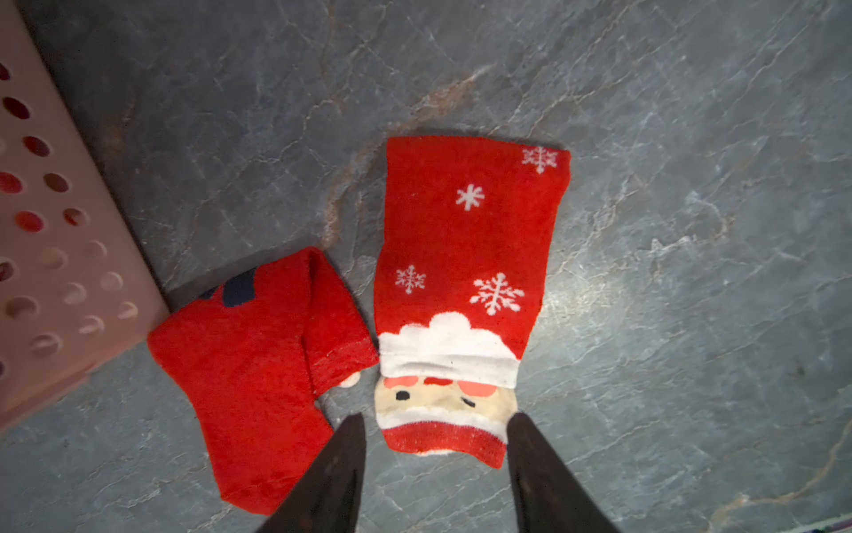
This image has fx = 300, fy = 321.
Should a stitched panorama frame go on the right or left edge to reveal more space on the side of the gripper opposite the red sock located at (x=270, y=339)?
right
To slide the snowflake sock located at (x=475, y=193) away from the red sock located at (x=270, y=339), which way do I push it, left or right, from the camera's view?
right
